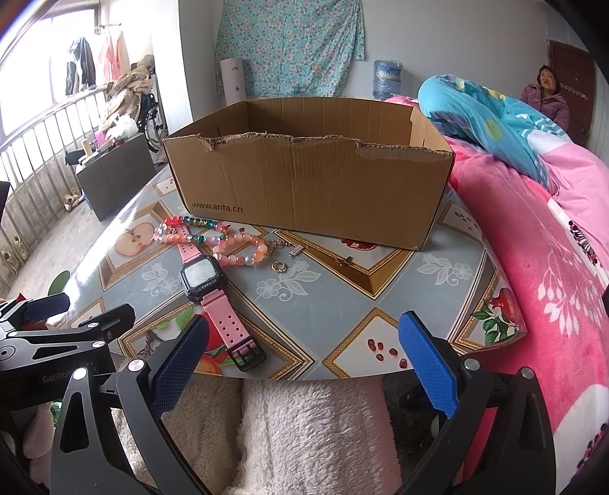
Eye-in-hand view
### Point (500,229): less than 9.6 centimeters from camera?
Nope

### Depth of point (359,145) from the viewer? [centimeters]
~17.0 centimeters

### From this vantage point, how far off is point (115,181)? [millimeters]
~1150 millimeters

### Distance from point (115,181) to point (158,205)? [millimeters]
~1367 millimeters

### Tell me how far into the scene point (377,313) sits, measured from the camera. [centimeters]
~18.8 centimeters

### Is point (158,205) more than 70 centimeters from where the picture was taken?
Nope

